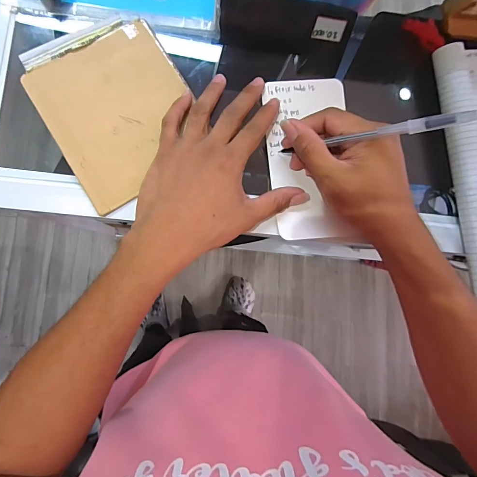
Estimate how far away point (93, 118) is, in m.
0.32
